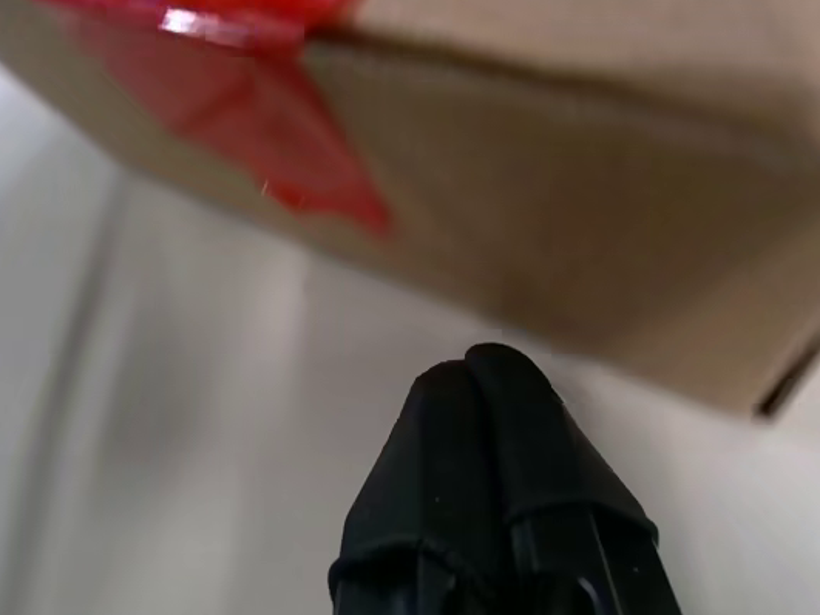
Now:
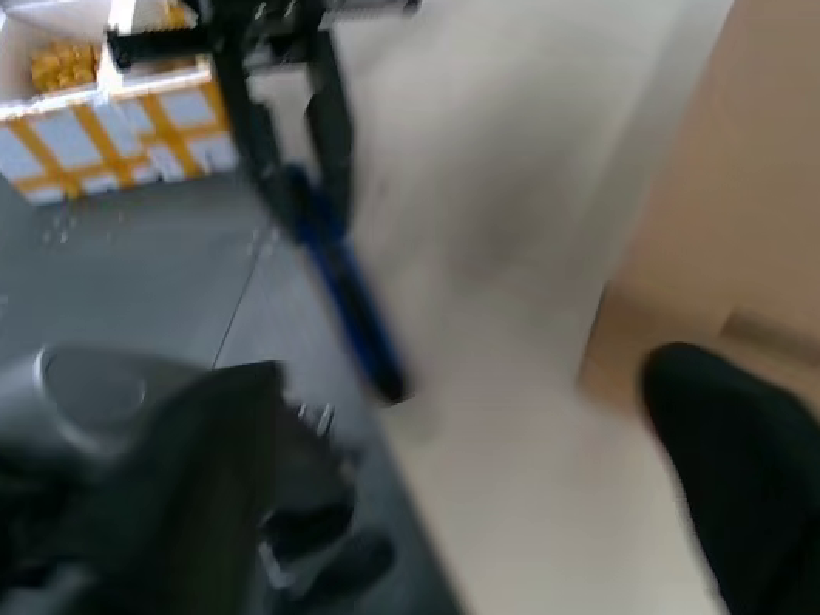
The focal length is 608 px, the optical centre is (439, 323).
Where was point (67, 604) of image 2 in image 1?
on the gripper
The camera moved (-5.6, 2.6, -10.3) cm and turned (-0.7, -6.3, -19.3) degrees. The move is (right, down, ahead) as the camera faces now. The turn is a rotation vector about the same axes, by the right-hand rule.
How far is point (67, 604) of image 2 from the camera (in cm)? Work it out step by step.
Same point in image 1: it moves with the camera, so can't triangulate
Estimated depth ≈ 5.2 cm
